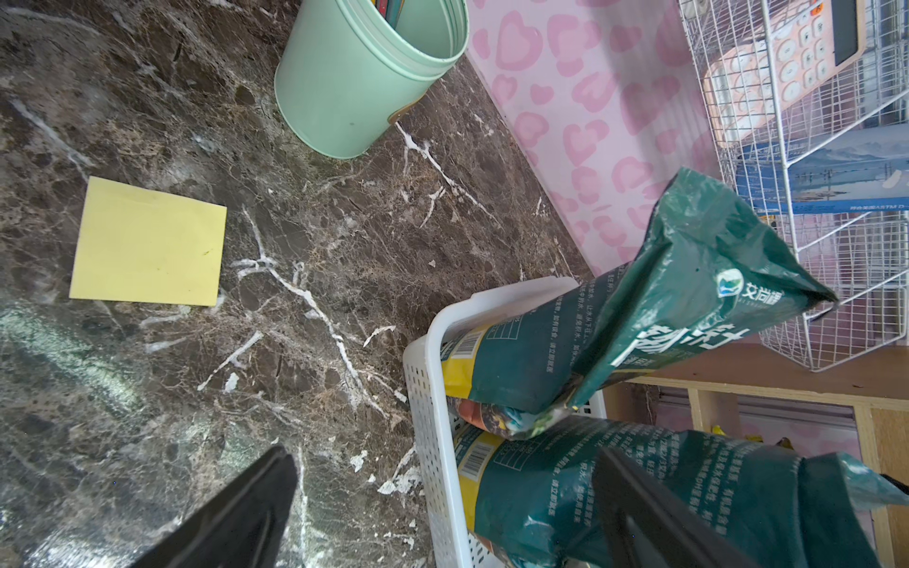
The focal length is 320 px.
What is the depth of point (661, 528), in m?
0.070
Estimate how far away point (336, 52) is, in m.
0.226
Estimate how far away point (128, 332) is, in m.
0.220
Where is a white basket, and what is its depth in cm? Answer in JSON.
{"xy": [497, 304], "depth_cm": 30.6}
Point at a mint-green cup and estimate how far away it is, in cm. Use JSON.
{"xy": [358, 69], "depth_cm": 22.9}
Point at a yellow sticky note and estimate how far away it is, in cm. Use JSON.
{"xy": [149, 245], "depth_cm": 23.1}
